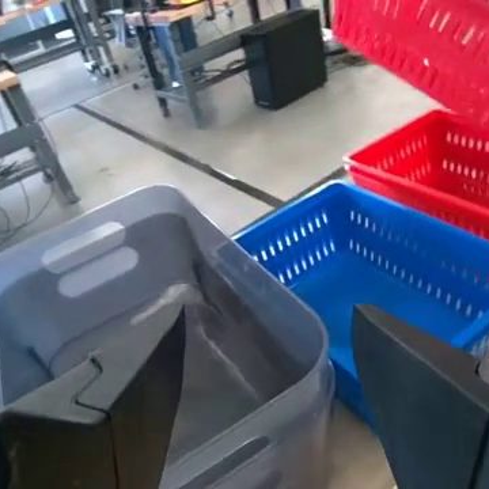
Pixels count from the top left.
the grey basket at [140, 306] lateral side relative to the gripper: Left.
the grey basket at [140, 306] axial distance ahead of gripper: 19.6 cm.
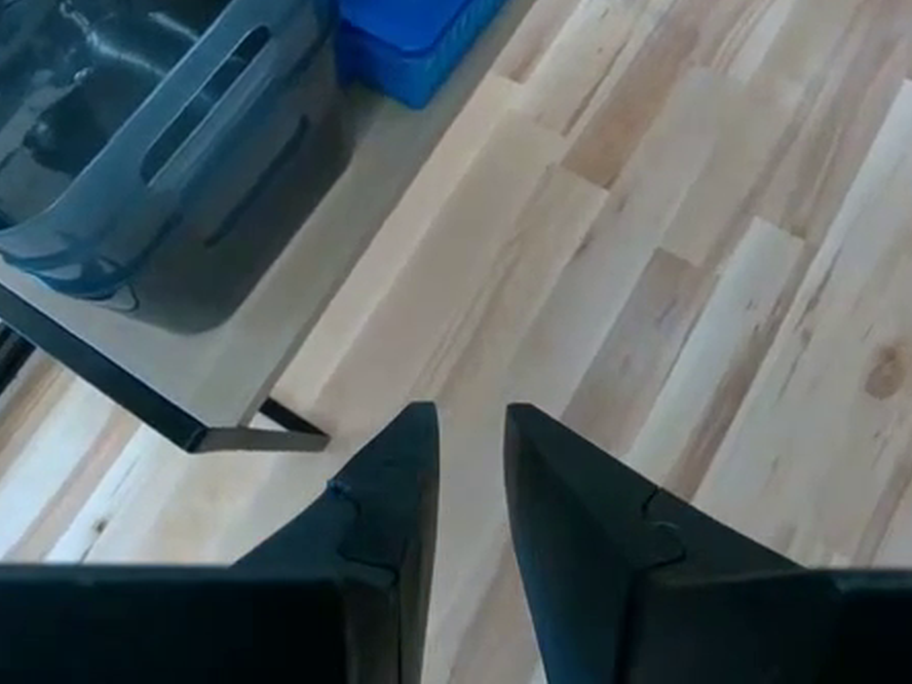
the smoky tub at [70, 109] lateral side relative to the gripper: Left.
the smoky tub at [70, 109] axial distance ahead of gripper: 23.1 cm.
